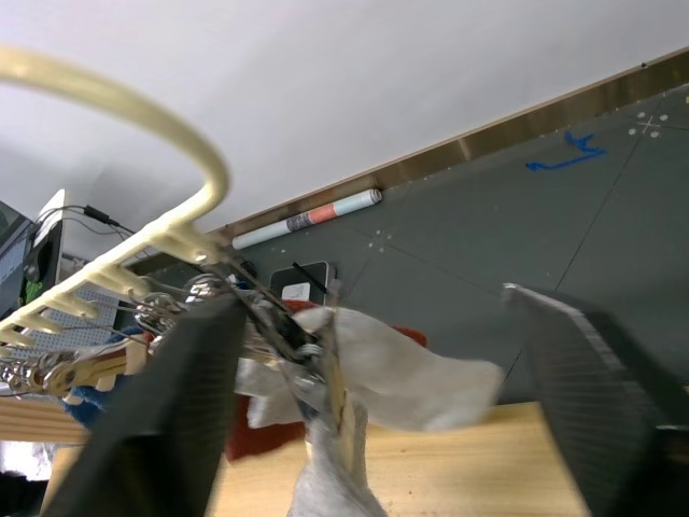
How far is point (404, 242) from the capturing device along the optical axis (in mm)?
1100

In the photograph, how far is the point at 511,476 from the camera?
26.2cm

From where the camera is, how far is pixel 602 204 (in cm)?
86.9

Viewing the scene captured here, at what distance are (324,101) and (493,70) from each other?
1.189 ft

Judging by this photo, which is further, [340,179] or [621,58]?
[340,179]

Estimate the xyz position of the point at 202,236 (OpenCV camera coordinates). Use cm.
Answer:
(-3.6, -0.5, 10.6)

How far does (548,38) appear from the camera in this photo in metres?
0.81

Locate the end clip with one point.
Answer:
[313,367]

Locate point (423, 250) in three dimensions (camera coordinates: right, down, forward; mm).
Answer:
(194, -17, 1057)

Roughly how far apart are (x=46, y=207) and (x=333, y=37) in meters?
0.87

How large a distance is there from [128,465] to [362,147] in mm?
1063

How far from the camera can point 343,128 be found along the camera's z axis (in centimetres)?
102.2

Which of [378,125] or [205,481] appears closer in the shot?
[205,481]

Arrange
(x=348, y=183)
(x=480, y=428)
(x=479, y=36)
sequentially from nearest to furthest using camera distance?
(x=480, y=428) < (x=479, y=36) < (x=348, y=183)

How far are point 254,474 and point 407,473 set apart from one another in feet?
0.49

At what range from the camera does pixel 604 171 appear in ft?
2.92

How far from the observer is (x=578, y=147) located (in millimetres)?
933

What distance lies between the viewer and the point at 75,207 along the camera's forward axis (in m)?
1.03
